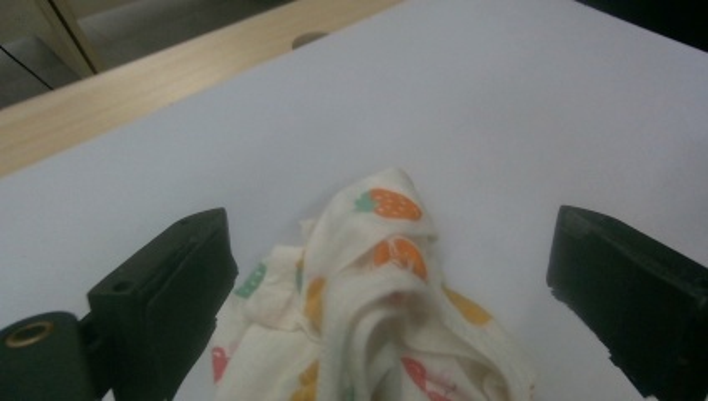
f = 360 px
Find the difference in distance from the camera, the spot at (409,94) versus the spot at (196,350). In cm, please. 20.3 centimetres
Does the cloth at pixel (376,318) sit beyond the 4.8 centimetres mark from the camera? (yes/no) yes
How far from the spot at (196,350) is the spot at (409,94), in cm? 24.3 centimetres
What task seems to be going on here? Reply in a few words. Picking up or handling a cloth
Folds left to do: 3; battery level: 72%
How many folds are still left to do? There are 3 folds left to do.
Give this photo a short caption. Fruit-print cloth between gripper jaws
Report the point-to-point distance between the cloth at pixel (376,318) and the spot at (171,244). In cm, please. 6.0 centimetres
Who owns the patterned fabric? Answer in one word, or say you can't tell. Can't tell
